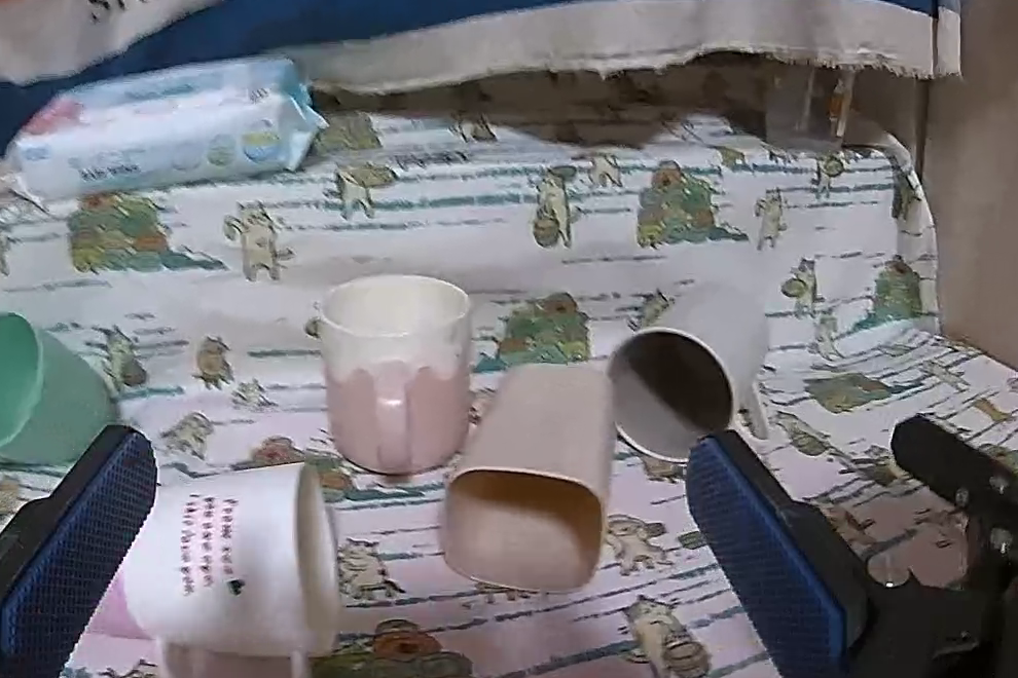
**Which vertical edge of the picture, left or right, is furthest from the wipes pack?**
Right

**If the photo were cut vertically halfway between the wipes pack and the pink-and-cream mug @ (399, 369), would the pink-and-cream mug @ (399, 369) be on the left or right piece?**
Right

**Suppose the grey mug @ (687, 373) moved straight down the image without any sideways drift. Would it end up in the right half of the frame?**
Yes

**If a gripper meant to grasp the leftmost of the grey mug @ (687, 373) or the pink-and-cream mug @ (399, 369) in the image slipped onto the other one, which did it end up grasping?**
The grey mug

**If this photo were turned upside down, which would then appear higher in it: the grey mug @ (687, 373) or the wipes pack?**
The grey mug

